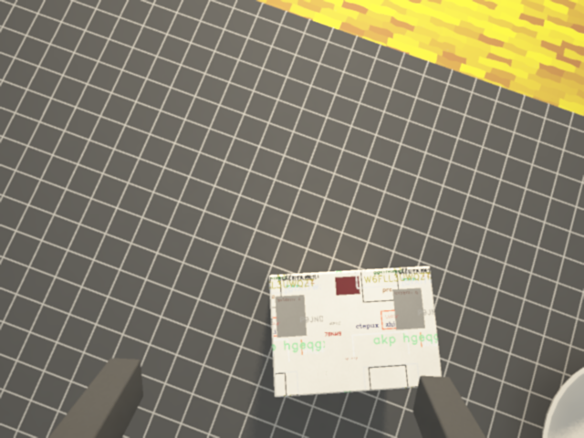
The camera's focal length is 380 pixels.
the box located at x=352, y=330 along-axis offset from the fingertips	0.083 m
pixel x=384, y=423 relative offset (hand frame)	Right: 0.071 m, then down: 0.157 m, then forward: 0.137 m
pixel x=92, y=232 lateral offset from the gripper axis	Left: 0.155 m
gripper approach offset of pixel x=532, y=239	0.204 m
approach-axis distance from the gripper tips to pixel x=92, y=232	0.192 m
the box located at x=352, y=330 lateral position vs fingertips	Right: 0.034 m
